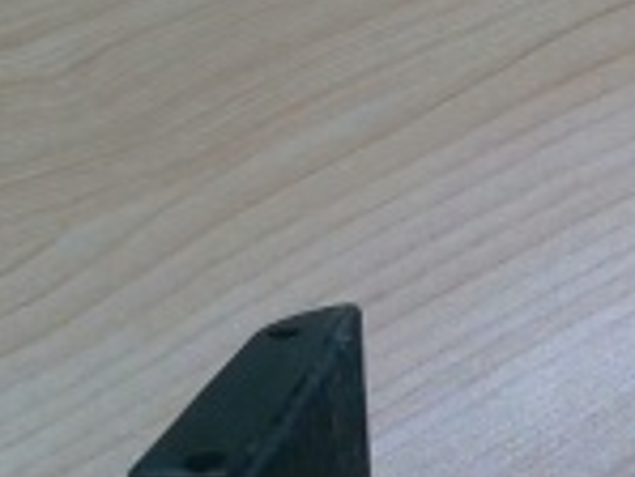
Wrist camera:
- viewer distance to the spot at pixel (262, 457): 2.9 in.
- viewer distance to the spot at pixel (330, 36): 9.3 in.
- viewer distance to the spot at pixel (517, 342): 6.8 in.
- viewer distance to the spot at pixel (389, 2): 9.5 in.
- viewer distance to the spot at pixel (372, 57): 9.1 in.
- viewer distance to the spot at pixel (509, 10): 9.2 in.
